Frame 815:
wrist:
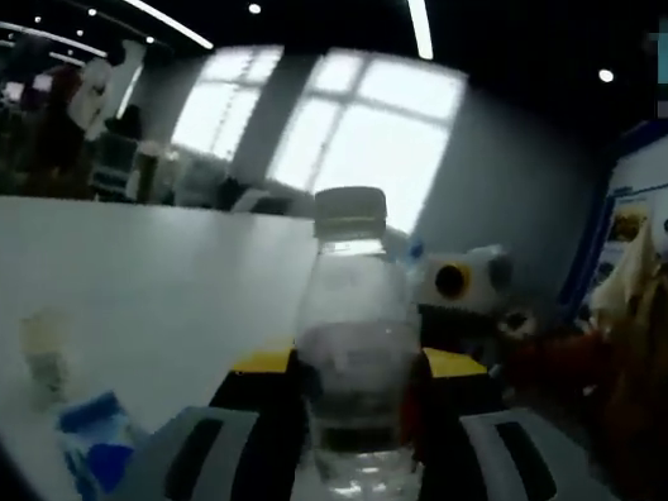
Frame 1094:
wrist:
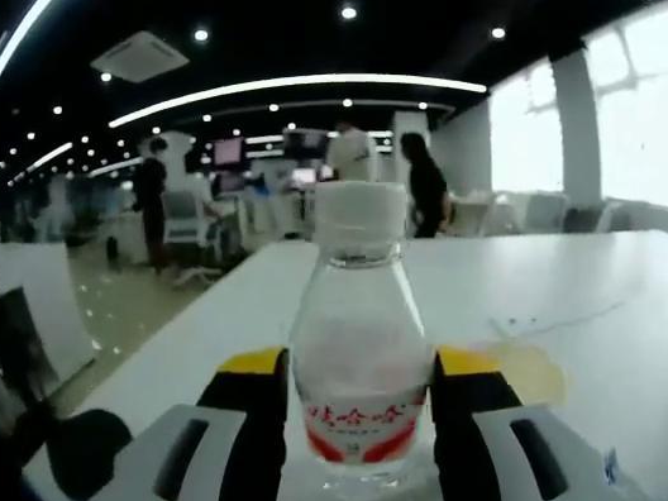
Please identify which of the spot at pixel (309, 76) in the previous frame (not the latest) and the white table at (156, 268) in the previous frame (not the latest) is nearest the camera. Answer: white table at (156, 268) in the previous frame (not the latest)
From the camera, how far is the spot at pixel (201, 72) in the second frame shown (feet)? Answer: 9.2
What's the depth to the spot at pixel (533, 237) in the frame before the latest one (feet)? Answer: 6.3
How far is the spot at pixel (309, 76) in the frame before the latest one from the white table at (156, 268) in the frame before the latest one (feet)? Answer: 9.6
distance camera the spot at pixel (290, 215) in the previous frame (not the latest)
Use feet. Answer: 9.2
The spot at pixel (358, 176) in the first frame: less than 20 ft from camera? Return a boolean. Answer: true
